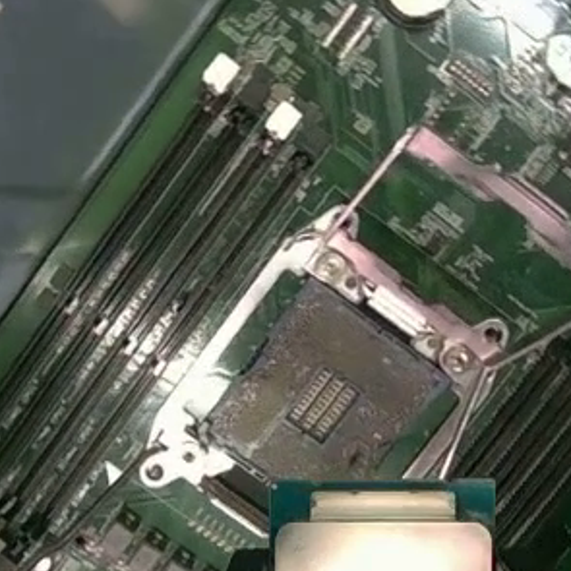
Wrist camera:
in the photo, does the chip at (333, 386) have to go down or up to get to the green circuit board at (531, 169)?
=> up
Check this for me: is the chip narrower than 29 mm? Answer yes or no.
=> no
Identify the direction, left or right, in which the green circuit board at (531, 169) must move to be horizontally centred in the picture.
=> left
